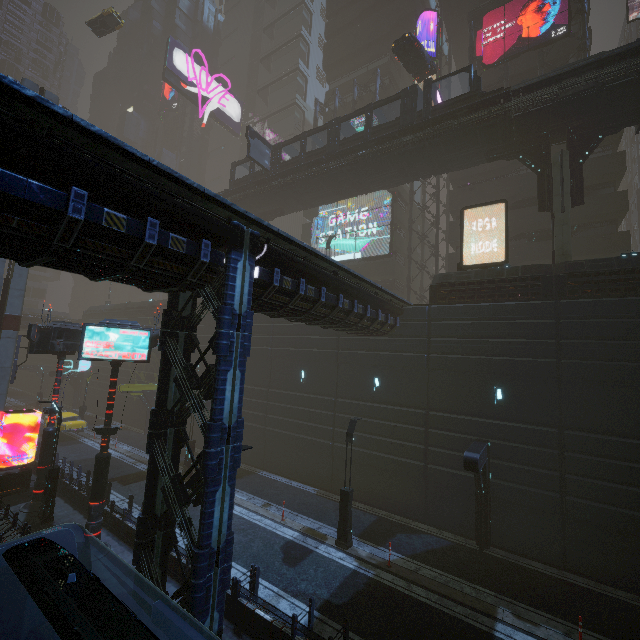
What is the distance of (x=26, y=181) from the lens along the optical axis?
17.0 feet

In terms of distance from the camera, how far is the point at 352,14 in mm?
39156

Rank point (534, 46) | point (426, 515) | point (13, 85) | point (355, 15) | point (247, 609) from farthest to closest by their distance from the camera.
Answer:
point (355, 15), point (534, 46), point (426, 515), point (247, 609), point (13, 85)

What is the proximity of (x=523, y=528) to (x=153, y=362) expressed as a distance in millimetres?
33766

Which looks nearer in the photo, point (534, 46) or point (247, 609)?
point (247, 609)

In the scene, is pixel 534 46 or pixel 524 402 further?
pixel 534 46

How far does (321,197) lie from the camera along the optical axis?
29422 mm

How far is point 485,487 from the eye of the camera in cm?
1539

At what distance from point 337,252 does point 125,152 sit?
98.8 feet

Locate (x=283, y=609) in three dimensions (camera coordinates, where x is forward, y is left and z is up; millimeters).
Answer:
(10828, 1235, -9796)

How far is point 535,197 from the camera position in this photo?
26.9 meters

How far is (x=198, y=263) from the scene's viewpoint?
7766 millimetres

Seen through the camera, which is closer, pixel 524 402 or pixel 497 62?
pixel 524 402

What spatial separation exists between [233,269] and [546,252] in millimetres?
25896

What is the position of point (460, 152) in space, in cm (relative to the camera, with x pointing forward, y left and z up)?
(2209, -970, 1156)

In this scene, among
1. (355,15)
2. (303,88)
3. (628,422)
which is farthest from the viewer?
(303,88)

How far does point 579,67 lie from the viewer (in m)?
16.3

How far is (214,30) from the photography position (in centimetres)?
7025

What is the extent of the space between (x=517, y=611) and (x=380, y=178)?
86.0 ft

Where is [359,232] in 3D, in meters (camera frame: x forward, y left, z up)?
(34.09, -4.21, 9.32)

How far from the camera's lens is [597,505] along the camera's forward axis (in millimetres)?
13539

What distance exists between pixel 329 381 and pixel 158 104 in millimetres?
85291

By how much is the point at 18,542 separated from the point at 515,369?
1826 centimetres
